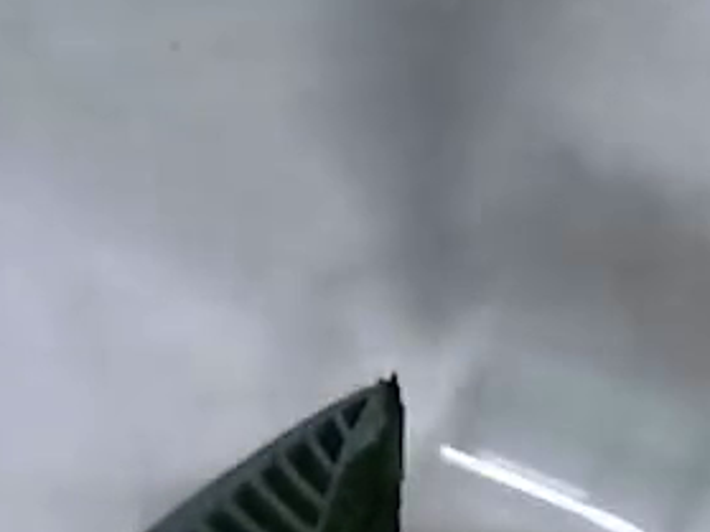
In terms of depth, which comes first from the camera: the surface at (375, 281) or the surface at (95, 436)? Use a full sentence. Between the surface at (375, 281) and the surface at (95, 436), the one more in the foreground is the surface at (375, 281).
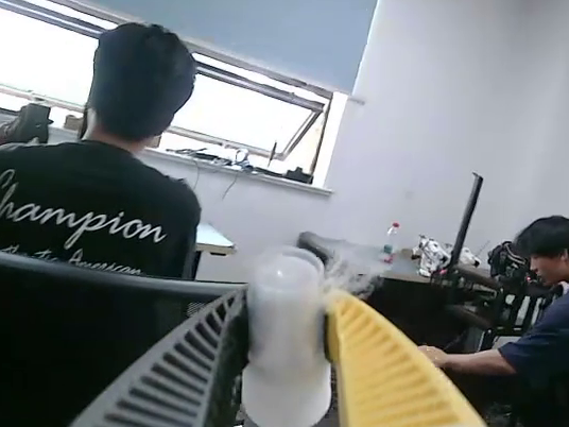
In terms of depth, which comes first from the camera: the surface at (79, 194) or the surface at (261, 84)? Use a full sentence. Between the surface at (79, 194) and the surface at (261, 84), the one more in the foreground is the surface at (79, 194).
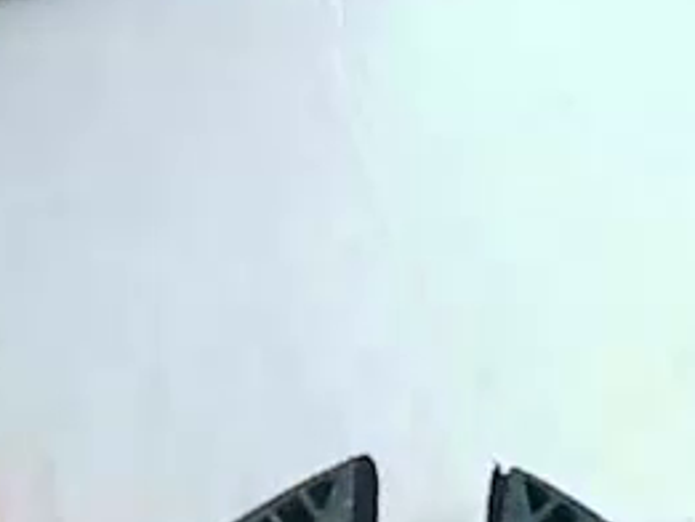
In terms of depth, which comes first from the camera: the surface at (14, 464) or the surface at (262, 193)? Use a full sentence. Between the surface at (14, 464) and the surface at (262, 193), the one more in the foreground is the surface at (14, 464).
